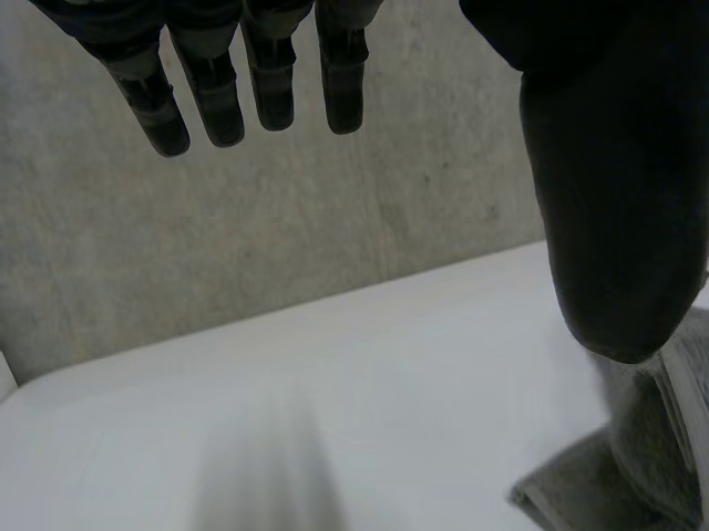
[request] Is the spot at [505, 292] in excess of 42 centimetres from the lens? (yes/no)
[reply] Yes.
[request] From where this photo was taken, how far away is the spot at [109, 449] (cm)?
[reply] Its depth is about 38.8 centimetres.
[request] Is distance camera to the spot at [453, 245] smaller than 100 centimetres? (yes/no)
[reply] Yes.
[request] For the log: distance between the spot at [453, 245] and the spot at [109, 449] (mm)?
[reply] 575 millimetres or so.
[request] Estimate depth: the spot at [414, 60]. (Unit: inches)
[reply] 26.2 inches or so.
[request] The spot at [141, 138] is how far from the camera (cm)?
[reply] Close to 59.8 centimetres.
